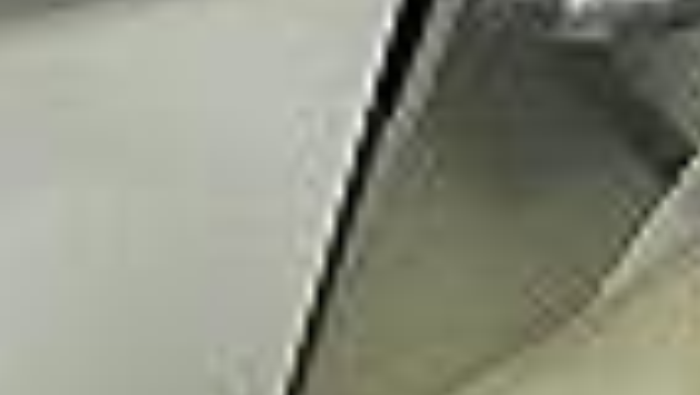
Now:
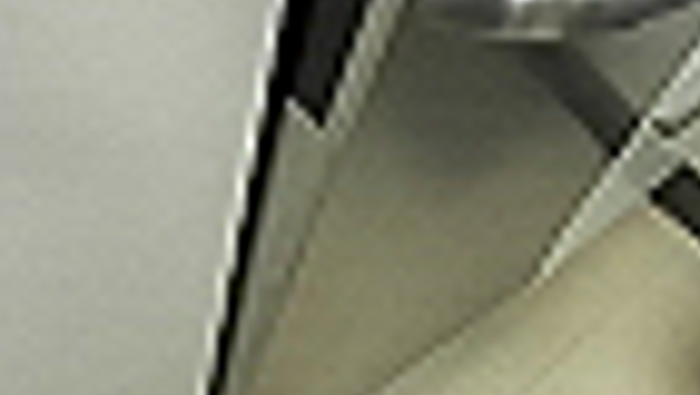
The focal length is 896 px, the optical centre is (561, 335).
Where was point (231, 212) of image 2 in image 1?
[325, 221]
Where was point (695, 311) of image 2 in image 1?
out of view
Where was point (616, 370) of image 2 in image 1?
out of view
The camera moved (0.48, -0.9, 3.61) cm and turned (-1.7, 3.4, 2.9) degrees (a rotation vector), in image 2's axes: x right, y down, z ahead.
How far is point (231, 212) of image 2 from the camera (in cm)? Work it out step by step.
Match in image 1: (325, 221)
Lens distortion: small
Without the rotation = (325, 221) rotated by (1.7, -3.4, -2.9) degrees = (260, 205)
Parallax in x = 260 - 231 = 29 px
Pixels from centre = 260 - 561 = -301 px
Depth = (focal length * move right - pixels from centre * move ahead) / parallax = (896 * 0.48 - (-301) * 3.61) / 29 = (430.08 - (-1086.61)) / 29 = 1516.69 / 29 = 52.3 cm
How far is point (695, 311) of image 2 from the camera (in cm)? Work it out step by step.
Match in image 1: out of view, so can't triangulate
Estimated depth: about 160.7 cm
